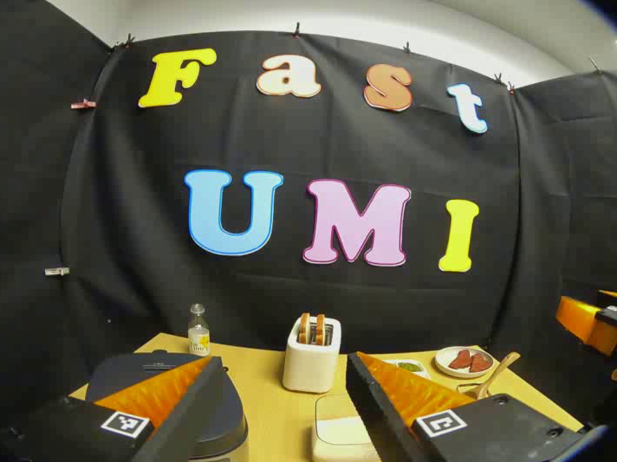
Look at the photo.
Input: Find a white toaster. Give the pixel, then the depth in mm.
Output: (311,357), 560 millimetres
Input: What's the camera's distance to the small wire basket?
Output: Small wire basket not visible.
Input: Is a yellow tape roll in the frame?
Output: No.
